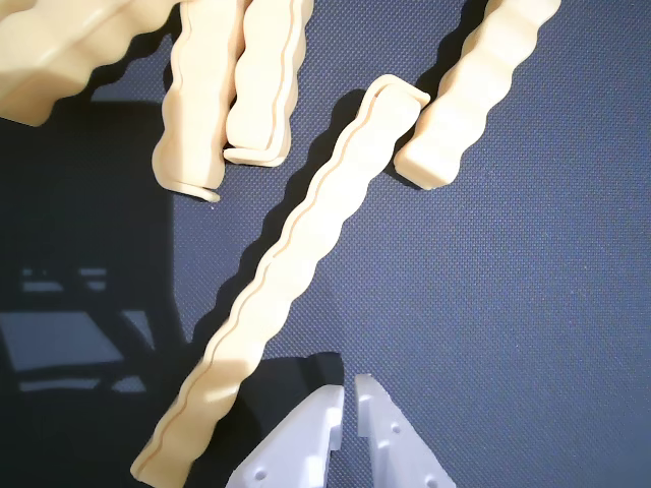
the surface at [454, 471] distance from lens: 105 mm.
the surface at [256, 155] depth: 85 mm.
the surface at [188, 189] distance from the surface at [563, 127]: 105 mm.
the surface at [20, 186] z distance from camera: 92 mm.
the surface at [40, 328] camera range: 93 mm.
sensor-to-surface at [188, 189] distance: 84 mm.
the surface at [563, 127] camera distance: 101 mm.
